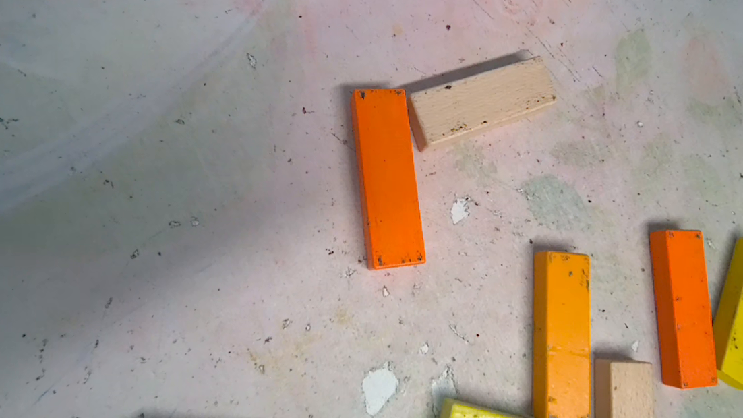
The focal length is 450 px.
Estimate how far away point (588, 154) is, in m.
0.286
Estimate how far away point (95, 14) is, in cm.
22.1
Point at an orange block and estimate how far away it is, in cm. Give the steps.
Location: (381, 131)
Endpoints: (361, 180), (414, 174)
Size in the image = √((414 - 361)² + (180 - 174)²) = 53 px
True size ≈ 2.8 cm
Distance = focal length · true size / size in the image = 450 · 2.8 / 53 = 23.8 cm
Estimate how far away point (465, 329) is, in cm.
24.9
